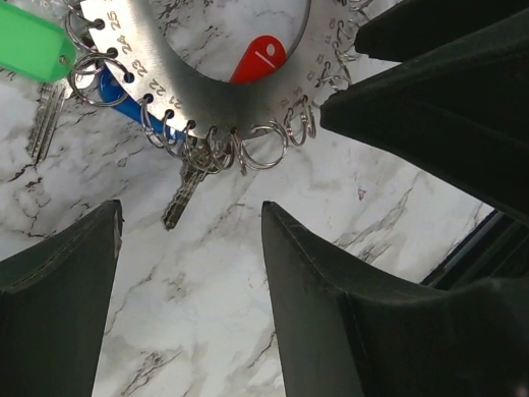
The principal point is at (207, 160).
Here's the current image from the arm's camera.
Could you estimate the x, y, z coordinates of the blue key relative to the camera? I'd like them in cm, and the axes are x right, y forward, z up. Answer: (-3.9, 16.8, 2.9)
